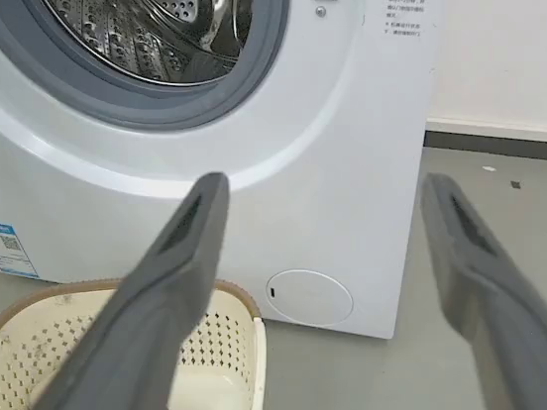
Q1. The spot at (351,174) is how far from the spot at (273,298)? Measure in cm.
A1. 23.6 centimeters

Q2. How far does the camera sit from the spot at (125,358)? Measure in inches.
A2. 2.8 inches

